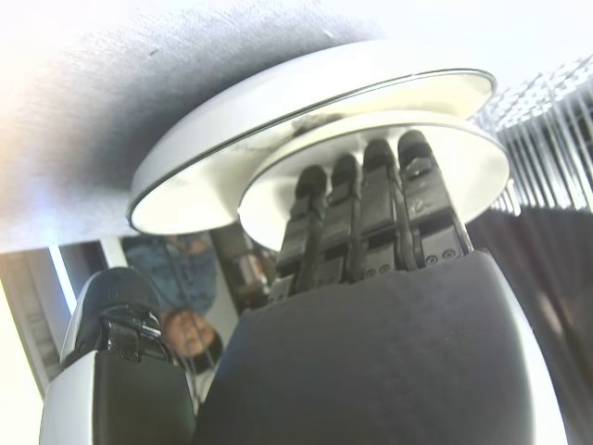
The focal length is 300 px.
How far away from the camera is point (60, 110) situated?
96mm

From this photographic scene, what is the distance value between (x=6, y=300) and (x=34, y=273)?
0.050 m

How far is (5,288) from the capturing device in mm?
393

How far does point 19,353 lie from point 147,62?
490 mm

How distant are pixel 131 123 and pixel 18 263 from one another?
463 millimetres

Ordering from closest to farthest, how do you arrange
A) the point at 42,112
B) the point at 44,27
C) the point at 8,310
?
the point at 44,27
the point at 42,112
the point at 8,310

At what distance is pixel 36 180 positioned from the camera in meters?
0.131

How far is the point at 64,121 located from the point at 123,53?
0.039 metres

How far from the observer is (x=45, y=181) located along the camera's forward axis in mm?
136

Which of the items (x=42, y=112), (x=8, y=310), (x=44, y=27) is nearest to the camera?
(x=44, y=27)

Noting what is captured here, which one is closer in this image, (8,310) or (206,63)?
(206,63)

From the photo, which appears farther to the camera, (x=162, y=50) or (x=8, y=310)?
(x=8, y=310)

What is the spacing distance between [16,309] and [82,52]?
486mm

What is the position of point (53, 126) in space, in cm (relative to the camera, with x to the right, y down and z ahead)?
(-8.9, -3.7, 10.1)

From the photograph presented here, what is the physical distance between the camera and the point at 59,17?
6.6cm

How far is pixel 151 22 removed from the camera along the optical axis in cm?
7.7

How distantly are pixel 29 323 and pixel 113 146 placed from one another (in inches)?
17.11

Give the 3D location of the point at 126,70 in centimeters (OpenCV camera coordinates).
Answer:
(-5.7, -4.9, 9.0)

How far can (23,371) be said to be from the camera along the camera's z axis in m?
0.381

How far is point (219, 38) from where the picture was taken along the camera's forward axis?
9.2 cm

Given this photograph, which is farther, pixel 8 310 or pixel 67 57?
pixel 8 310

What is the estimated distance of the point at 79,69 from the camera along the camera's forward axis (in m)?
0.083

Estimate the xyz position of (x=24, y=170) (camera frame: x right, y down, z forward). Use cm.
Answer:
(-11.8, -2.7, 12.0)
